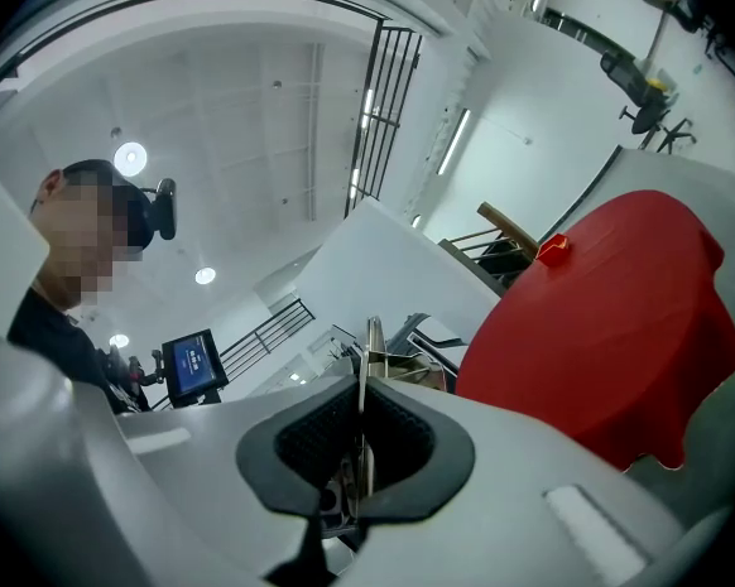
Is the spot at (294, 129) farther from the camera than the spot at (485, 124), or is it the other way around?
Answer: The spot at (294, 129).
Give the depth of the spot at (286, 359) relative to the camera. Roughly is fine.
Answer: 4.6 m.
does the spot at (259, 201) exceed 10 m in distance from the camera
Answer: No.
camera to the spot at (216, 150) distance pls
Roughly is fine.
Answer: 3.0 m.
Of the spot at (258, 236) and the spot at (443, 362), which lies nearer to the camera?
Answer: The spot at (443, 362).
